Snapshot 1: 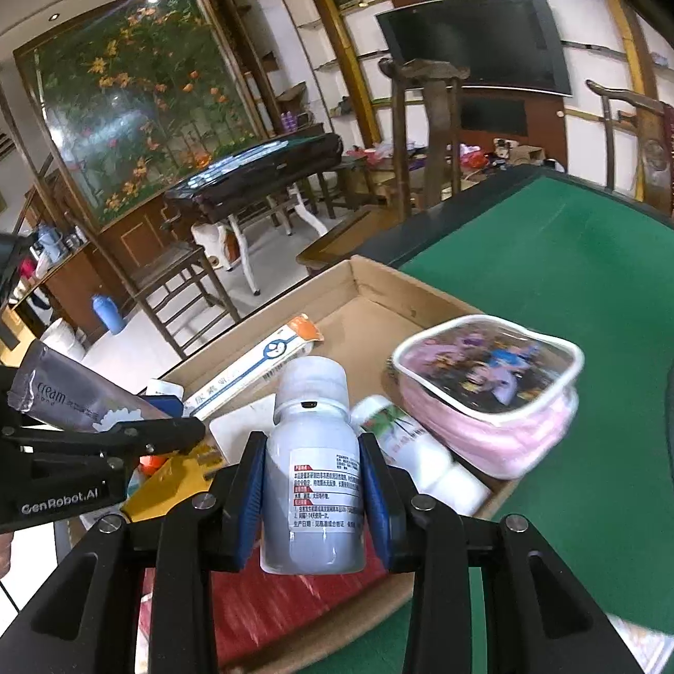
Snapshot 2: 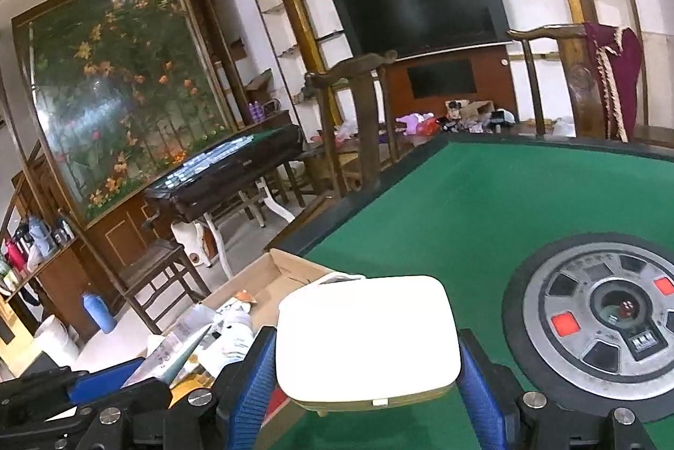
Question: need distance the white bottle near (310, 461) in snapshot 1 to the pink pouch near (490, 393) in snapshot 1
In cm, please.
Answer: 7.7 cm

